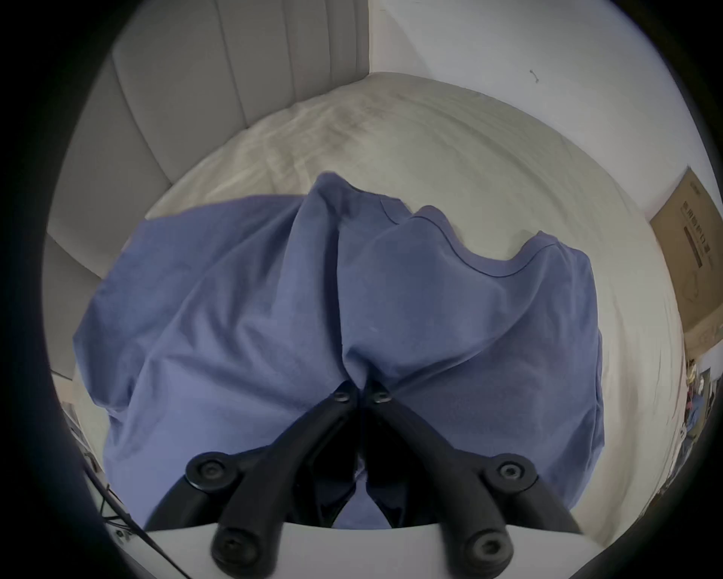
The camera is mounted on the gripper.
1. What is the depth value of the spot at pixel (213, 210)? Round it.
16 cm.
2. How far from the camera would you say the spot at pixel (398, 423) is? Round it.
7 cm.
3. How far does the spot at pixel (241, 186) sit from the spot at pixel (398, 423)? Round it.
24 cm.
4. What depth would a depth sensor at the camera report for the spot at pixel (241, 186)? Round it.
18 cm.
